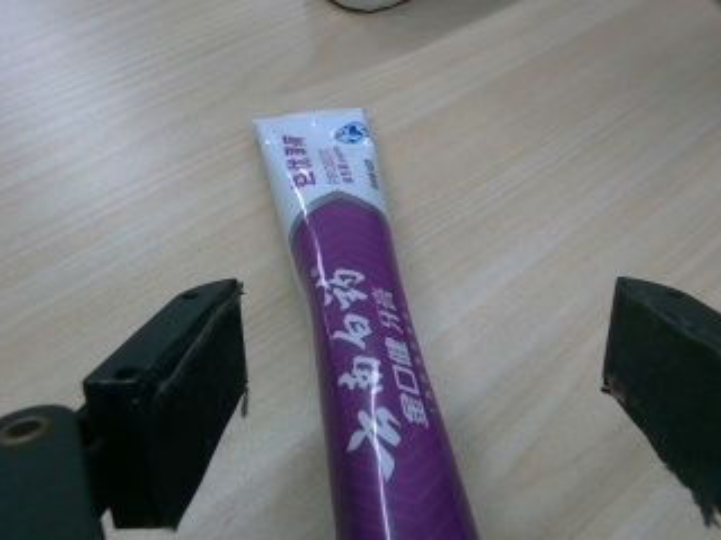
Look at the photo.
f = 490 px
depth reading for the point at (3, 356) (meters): 0.150
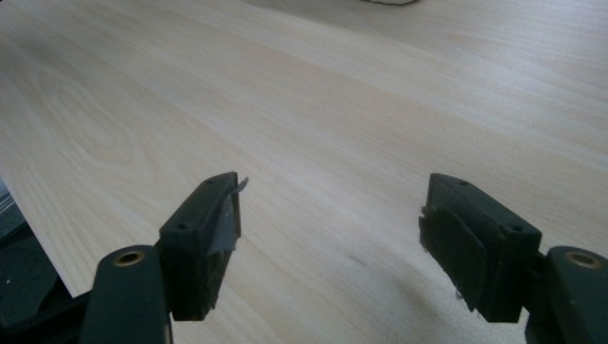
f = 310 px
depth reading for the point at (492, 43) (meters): 0.195
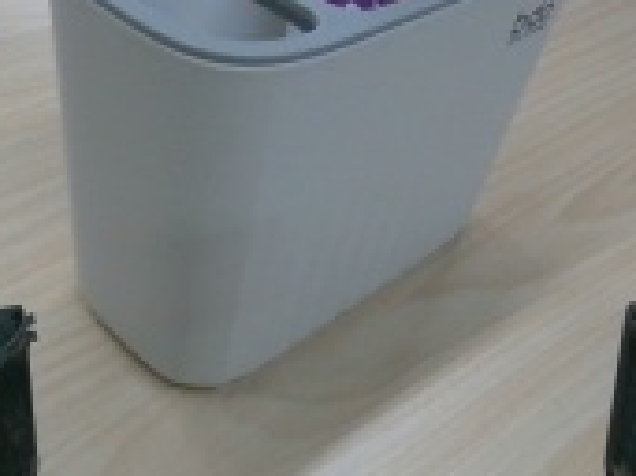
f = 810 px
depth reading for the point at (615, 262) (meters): 0.316
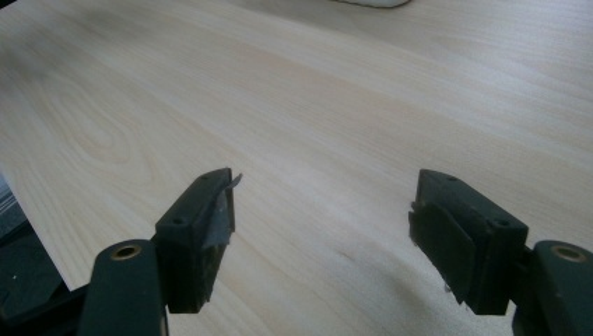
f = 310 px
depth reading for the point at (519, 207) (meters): 0.133
